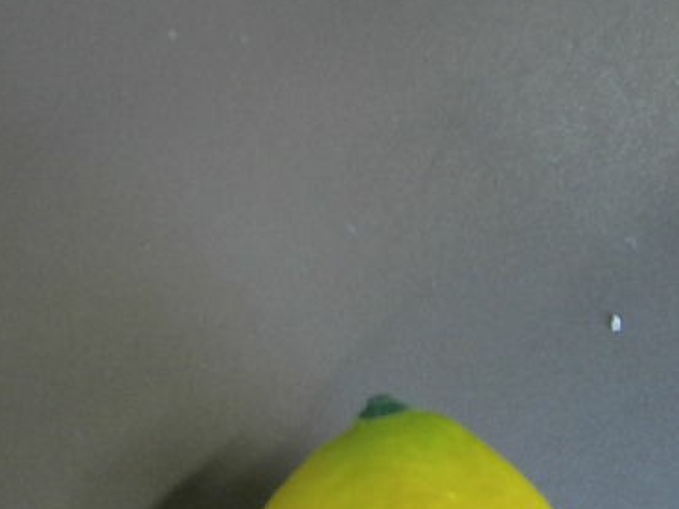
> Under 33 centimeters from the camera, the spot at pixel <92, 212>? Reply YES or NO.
YES
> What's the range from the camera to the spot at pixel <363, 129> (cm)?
About 20.1 centimeters
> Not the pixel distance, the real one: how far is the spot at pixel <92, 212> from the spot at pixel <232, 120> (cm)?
About 3.8 centimeters
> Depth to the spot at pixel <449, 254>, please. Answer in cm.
About 20.1 centimeters
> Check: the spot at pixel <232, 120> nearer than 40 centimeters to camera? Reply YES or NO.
YES
